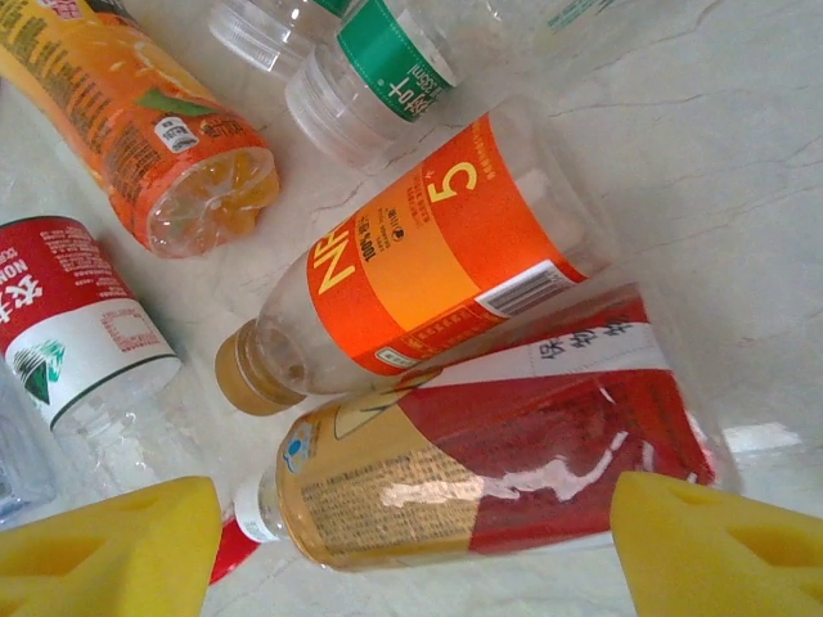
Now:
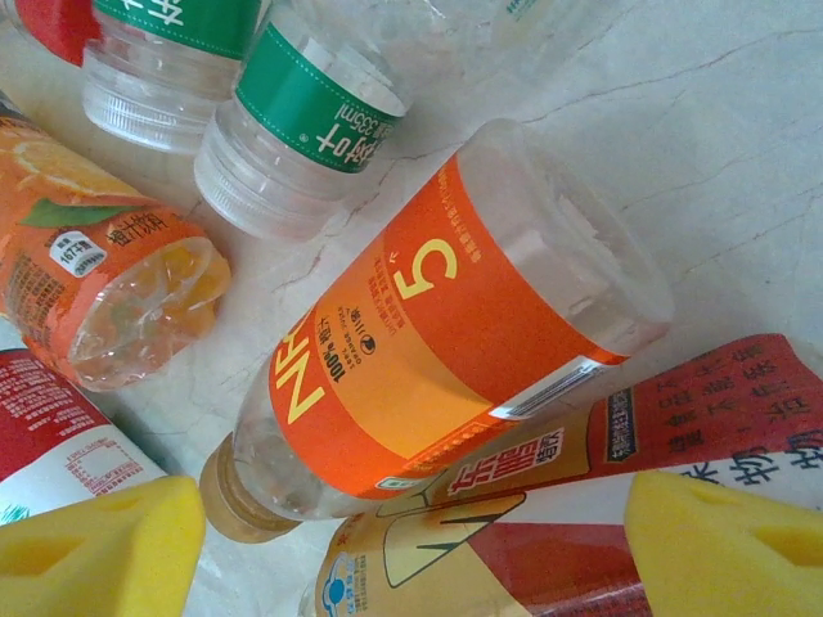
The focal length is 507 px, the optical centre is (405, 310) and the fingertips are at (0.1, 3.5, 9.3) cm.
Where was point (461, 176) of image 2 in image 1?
[490, 123]
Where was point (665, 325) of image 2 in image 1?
[609, 263]
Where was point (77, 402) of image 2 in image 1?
[114, 276]
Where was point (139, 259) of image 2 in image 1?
[222, 151]
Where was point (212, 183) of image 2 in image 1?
[300, 102]
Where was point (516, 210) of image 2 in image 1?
[525, 153]
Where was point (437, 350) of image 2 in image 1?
[450, 240]
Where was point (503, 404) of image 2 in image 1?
[487, 292]
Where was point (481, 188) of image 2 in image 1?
[503, 132]
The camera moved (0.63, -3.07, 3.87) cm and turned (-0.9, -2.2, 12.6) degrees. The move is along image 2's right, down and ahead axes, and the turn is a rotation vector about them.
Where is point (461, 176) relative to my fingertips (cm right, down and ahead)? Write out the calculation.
Same point in image 1: (490, 123)
Lens distortion: small
Without the rotation = (490, 123) rotated by (0.9, 2.2, -12.6) degrees = (466, 96)
Shift in y = 96 - 176 = -80 px
Pixels from centre = 96 - 310 = -214 px
Depth = (focal length * move down - pixels from centre * move ahead) / shift = (507 * (-3.07) - (-214) * 3.87) / (-80) = (-1556.49 - (-828.18)) / (-80) = -728.31 / (-80) = 9.1 cm
Right of the camera = (x - centre x) * depth / focal length = (461 - 405) * 9.1 / 507 = 1.0 cm
Down from the camera = (y - centre y) * depth / focal length = (176 - 310) * 9.1 / 507 = -2.4 cm
Offset = (right, down, depth) - fingertips = (1.0, -2.4, 9.1) - (0.1, 3.5, 9.3) = (0.9, -5.9, -0.2) cm
Between the fingers? no
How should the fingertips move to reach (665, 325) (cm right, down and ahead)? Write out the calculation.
Same point in image 1: (609, 263)
Lens distortion: small
Without the rotation = (609, 263) rotated by (0.9, 2.2, -12.6) degrees = (616, 208)
Shift in y = 208 - 325 = -117 px
Pixels from centre = 208 - 310 = -102 px
Depth = (focal length * move down - pixels from centre * move ahead) / shift = (507 * (-3.07) - (-102) * 3.87) / (-117) = (-1556.49 - (-394.74)) / (-117) = -1161.75 / (-117) = 9.9 cm
Right of the camera = (x - centre x) * depth / focal length = (665 - 405) * 9.9 / 507 = 5.1 cm
Down from the camera = (y - centre y) * depth / focal length = (325 - 310) * 9.9 / 507 = 0.3 cm
Offset = (right, down, depth) - fingertips = (5.1, 0.3, 9.9) - (0.1, 3.5, 9.3) = (5.0, -3.2, 0.6) cm
Between the fingers? no
